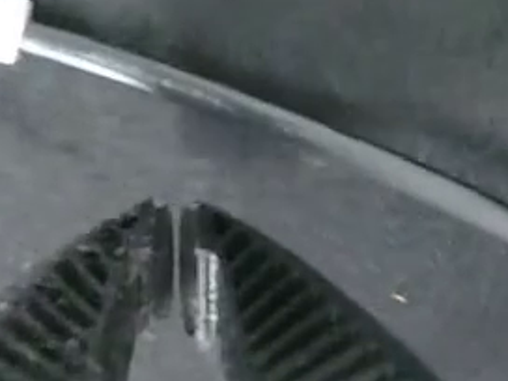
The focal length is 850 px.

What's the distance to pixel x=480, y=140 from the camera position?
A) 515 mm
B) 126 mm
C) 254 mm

B

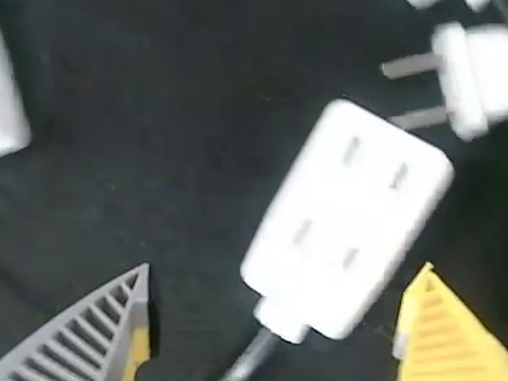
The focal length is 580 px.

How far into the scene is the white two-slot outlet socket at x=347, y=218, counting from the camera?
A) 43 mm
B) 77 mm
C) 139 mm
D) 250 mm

C

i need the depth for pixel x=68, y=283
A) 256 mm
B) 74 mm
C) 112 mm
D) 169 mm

D

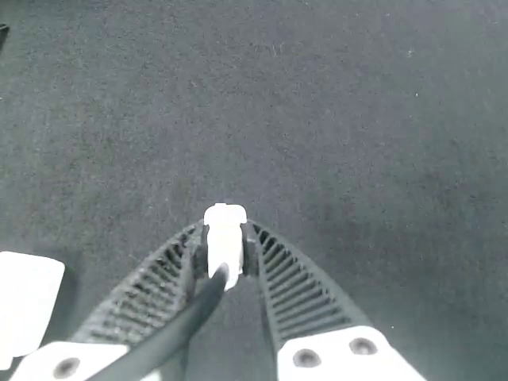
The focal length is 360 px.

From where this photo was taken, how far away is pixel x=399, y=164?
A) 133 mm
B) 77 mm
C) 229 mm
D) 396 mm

C

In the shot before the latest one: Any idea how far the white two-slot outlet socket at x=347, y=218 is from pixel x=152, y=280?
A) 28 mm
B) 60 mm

B

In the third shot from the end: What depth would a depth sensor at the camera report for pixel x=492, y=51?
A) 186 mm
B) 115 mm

B

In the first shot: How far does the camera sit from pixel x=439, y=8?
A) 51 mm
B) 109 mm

B

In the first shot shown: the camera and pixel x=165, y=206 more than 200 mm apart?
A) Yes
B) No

B

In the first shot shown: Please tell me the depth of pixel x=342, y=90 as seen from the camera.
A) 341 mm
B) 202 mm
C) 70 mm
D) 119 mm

D

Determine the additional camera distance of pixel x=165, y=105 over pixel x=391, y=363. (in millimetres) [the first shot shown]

22 mm

